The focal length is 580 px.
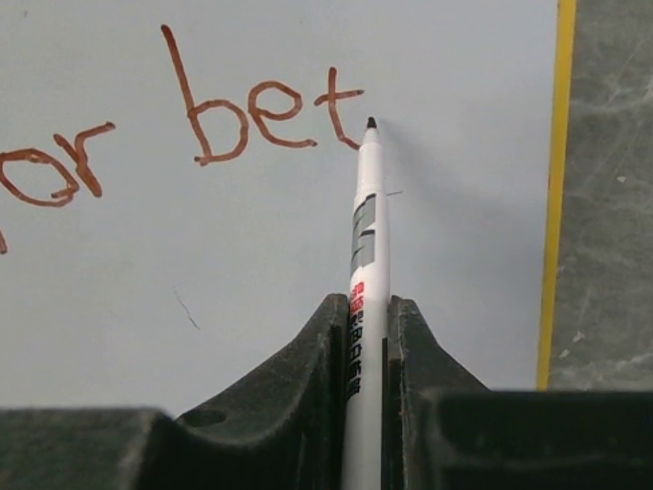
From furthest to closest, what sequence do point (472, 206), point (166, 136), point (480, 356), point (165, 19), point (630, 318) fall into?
1. point (630, 318)
2. point (480, 356)
3. point (472, 206)
4. point (166, 136)
5. point (165, 19)

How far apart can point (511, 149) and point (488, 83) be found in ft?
0.096

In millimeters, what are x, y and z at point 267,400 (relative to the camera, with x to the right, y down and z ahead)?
(-8, 23, 86)

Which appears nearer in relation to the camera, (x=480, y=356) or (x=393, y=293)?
(x=393, y=293)

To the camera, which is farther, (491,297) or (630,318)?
(630,318)

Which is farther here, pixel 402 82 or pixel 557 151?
pixel 557 151

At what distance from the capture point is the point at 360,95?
0.638 ft

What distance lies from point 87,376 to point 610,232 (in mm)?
321

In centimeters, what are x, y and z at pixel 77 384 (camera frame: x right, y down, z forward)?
(-10.2, 5.8, 25.4)

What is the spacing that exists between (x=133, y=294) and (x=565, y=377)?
0.865 feet

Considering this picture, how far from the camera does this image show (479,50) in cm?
18.9

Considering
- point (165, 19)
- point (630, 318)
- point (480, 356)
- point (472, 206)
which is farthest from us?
point (630, 318)

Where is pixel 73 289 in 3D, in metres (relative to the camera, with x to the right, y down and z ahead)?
(-0.092, 0.016, 0.226)

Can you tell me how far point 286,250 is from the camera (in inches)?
8.95

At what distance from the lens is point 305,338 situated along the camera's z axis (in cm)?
11.8

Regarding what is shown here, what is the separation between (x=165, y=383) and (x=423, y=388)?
0.647 ft

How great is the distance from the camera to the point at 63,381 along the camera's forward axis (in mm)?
252

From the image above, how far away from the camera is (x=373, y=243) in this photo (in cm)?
14.9

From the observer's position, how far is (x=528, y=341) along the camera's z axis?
0.278m

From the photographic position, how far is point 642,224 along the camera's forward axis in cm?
37.5

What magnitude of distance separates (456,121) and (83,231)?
5.34 inches

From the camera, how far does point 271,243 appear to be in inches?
8.85

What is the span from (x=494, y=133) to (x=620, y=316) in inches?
8.69
